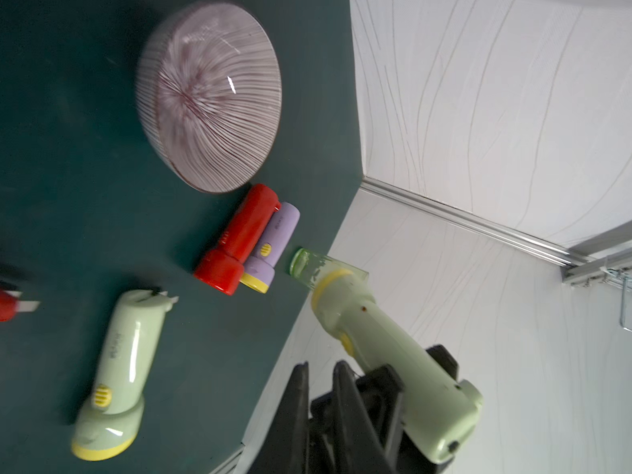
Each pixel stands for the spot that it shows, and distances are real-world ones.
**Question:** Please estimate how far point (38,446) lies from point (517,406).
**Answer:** About 78 cm.

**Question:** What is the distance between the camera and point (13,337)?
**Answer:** About 17 cm.

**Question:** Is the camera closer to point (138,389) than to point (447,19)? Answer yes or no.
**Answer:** Yes.

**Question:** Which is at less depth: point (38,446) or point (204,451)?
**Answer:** Point (38,446).

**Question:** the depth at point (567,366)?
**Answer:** About 60 cm.

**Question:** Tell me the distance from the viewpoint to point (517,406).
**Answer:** About 59 cm.

